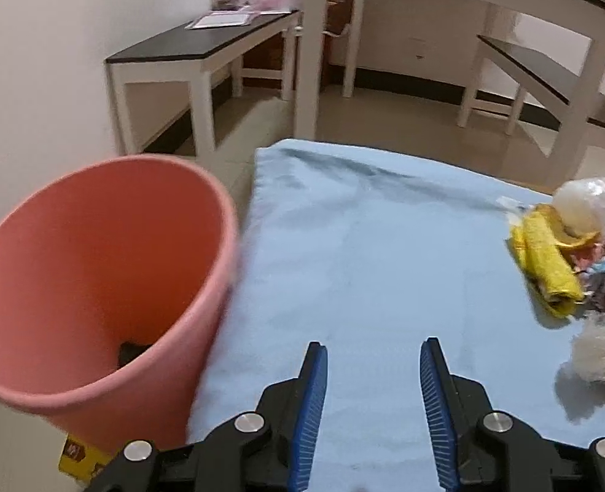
Q1. What is the depth value of the pink plastic bin at (88, 279)?
A1. From the lens, the pink plastic bin at (88, 279) is about 33 cm away.

